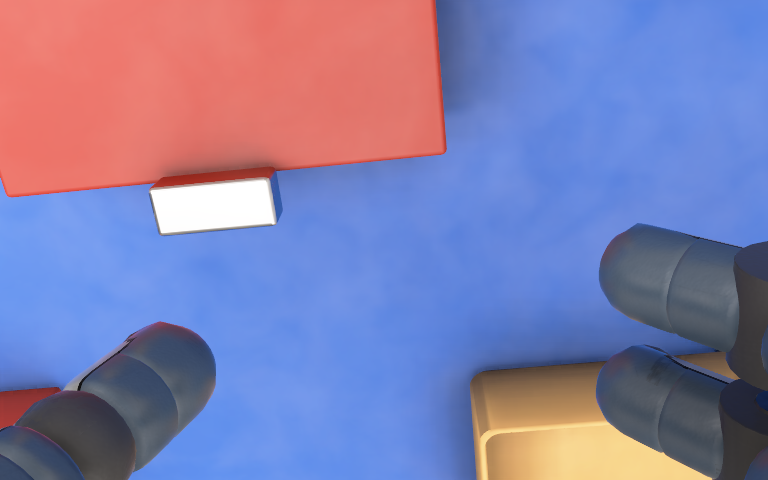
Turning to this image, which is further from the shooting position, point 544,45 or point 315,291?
point 315,291

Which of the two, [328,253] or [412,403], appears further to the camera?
[412,403]

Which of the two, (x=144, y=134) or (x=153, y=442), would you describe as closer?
(x=153, y=442)

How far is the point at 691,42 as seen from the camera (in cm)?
29.2

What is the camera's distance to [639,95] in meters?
0.300

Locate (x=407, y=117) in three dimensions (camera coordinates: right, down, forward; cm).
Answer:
(0.8, -4.2, 23.8)

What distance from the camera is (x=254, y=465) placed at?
37.9 cm

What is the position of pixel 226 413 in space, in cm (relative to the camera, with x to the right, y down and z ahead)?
(-8.3, 9.1, 36.6)

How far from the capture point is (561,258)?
329 millimetres

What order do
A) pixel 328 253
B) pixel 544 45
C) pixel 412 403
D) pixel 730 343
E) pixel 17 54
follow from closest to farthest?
pixel 730 343 → pixel 17 54 → pixel 544 45 → pixel 328 253 → pixel 412 403

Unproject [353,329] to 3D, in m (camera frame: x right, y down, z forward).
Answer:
(-0.015, 0.044, 0.346)

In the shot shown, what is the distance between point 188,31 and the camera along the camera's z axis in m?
0.229

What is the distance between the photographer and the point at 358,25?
227 millimetres

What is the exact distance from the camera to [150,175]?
0.248 metres

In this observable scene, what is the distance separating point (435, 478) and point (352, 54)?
0.245m

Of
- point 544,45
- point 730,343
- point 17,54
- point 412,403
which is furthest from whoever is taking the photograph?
point 412,403

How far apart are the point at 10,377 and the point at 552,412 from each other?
27.2 centimetres

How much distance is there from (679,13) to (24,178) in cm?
26.2

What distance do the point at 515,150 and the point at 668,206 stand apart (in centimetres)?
7.6

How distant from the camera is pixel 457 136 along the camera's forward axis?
1.012 feet

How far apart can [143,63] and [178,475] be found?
0.242 meters

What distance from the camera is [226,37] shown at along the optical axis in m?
0.230

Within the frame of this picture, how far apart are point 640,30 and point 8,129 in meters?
0.246
